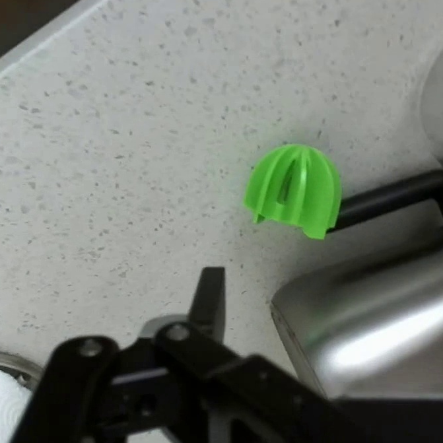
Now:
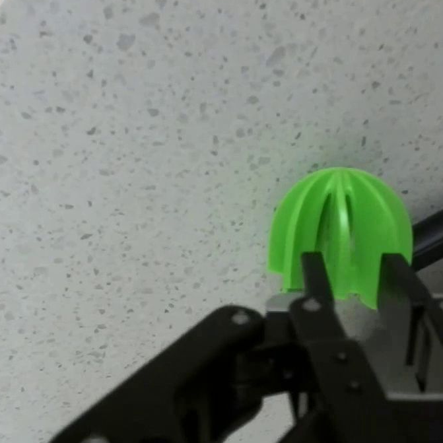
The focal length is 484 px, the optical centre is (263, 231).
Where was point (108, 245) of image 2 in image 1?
[132, 168]
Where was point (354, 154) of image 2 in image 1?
[311, 141]
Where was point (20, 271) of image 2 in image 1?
[64, 172]
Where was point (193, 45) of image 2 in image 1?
[230, 43]
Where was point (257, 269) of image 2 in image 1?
[228, 211]
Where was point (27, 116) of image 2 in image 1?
[111, 62]
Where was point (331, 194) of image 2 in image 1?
[296, 160]
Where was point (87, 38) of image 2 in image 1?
[167, 23]
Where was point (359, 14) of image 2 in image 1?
[333, 50]
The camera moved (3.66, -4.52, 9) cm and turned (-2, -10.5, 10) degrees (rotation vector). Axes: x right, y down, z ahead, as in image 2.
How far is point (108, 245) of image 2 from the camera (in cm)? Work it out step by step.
In image 1: (132, 168)
Lens distortion: small
With the camera's turn undone = (132, 168) rotated by (2, 10.5, -10) degrees = (213, 169)
Disparity in x = 213 - 108 = 105 px
Pixels from centre = 213 - 263 = -50 px
Depth = (focal length * move right - pixels from centre * move ahead) / disparity = (484 * 3.66 - (-50) * 9) / 105 = (1771.44 - (-450)) / 105 = 2221.44 / 105 = 21.2 cm
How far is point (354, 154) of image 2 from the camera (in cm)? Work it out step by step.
In image 1: (311, 141)
Lens distortion: small
With the camera's turn undone = (311, 141) rotated by (2, 10.5, -10) degrees = (385, 105)
Disparity in y = 105 - 154 = -49 px
Pixels from centre = 105 - 231 = -126 px
Depth = (focal length * move down - pixels from centre * move ahead) / disparity = (484 * (-4.52) - (-126) * 9) / (-49) = (-2187.68 - (-1134)) / (-49) = -1053.68 / (-49) = 21.5 cm
